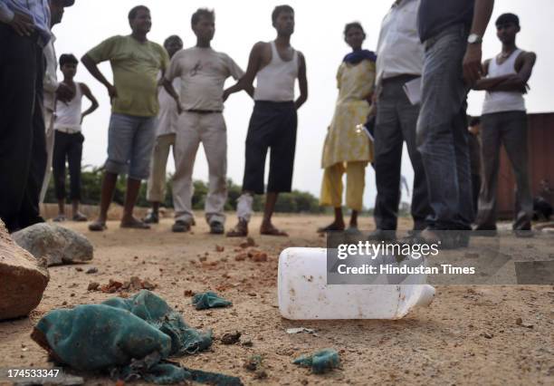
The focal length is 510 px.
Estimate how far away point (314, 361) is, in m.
1.259
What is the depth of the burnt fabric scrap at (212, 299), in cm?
186.3
